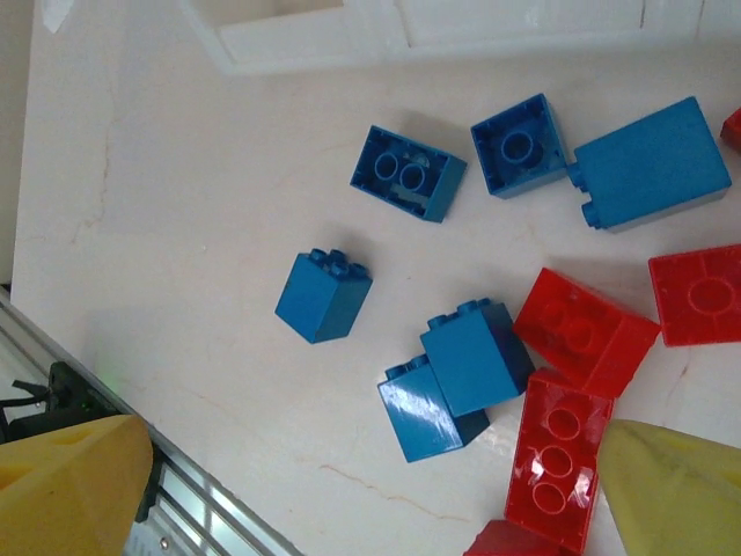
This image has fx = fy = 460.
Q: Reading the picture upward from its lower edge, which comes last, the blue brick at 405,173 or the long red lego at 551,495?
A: the blue brick
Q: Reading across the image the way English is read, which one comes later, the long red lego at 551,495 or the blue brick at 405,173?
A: the long red lego
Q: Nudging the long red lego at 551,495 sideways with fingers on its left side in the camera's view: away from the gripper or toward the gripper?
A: away from the gripper
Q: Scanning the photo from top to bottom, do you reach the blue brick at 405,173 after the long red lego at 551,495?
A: no
